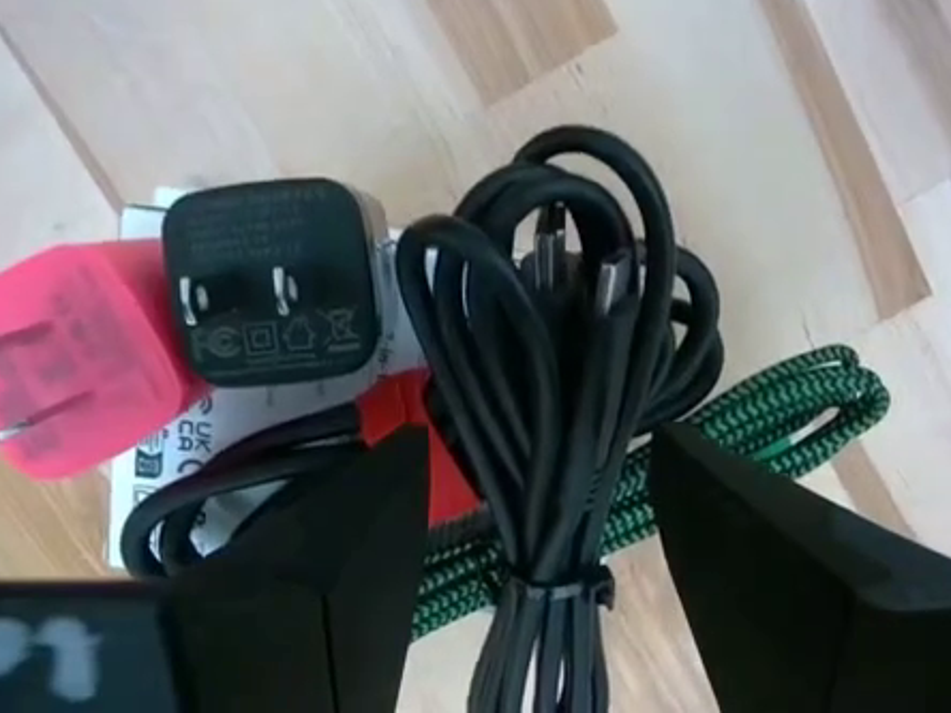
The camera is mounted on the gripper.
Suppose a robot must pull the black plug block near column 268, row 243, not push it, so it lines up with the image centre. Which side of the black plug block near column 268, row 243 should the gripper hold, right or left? right
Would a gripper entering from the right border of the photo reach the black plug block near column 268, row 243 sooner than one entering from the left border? no
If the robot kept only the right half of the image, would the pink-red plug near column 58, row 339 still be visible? no
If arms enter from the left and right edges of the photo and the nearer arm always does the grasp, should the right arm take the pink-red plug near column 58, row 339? no
